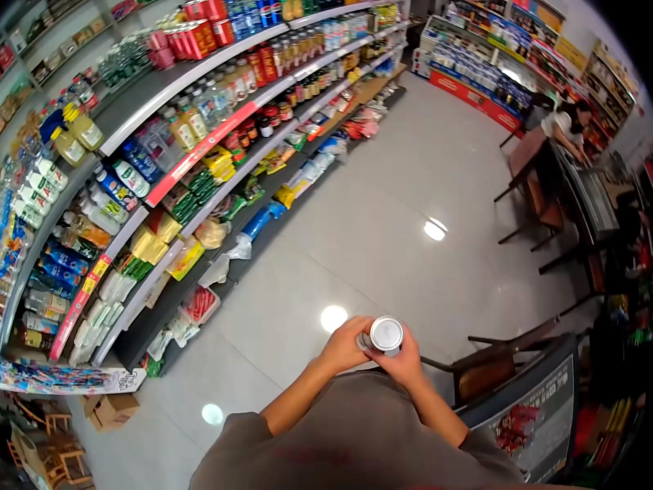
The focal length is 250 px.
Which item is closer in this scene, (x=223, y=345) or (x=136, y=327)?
(x=136, y=327)

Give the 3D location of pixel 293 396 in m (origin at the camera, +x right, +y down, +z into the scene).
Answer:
(-0.059, 0.298, 0.424)

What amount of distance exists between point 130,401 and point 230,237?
146.3 cm

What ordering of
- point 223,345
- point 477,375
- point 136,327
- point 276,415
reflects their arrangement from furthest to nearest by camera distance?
point 223,345
point 136,327
point 477,375
point 276,415

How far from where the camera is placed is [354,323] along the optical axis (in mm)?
504

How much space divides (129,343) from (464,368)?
1.799m

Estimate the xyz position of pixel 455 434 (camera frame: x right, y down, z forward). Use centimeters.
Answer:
(27.5, 37.1, 34.5)

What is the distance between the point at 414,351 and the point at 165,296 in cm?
132.6

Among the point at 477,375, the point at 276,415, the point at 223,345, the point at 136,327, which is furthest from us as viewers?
the point at 223,345

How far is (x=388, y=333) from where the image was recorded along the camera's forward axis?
0.422 metres

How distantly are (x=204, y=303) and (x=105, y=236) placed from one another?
81.8 cm

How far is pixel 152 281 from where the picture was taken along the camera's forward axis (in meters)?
0.958

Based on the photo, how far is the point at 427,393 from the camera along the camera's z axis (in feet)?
1.328

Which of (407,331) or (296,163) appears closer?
(407,331)

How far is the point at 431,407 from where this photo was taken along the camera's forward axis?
38.8 cm

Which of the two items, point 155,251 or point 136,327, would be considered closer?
point 155,251

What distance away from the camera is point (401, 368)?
434mm

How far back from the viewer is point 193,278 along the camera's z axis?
1.248m

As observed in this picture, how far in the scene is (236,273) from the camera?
1.536 metres

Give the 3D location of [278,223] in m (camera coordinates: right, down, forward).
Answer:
(-0.320, -0.146, 1.648)

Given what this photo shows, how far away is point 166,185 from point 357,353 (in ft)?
2.803

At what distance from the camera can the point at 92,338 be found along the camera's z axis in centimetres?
70.2

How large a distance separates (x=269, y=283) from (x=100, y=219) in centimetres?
112.3
